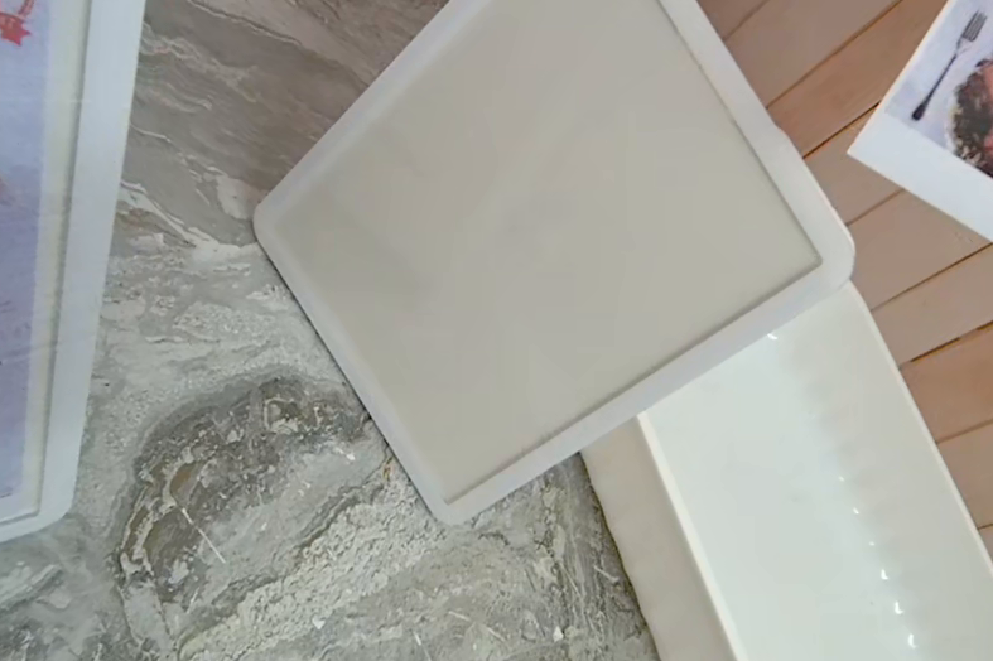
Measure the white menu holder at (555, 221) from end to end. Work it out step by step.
Physical size ≈ 16.1 cm
Edge pixels: (421, 30), (658, 400)
Size in the image = √((658 - 421)² + (400 - 30)²) = 439 px
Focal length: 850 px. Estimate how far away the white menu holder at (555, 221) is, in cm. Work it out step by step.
Depth = focal length · physical size / size in the image = 850 · 16.1 / 439 = 31.2 cm
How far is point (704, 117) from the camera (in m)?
0.290
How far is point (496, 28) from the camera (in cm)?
31.2
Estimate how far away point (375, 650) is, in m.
0.357
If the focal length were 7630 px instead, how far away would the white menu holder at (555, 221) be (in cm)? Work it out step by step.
Depth = focal length · physical size / size in the image = 7630 · 16.1 / 439 = 279.8 cm
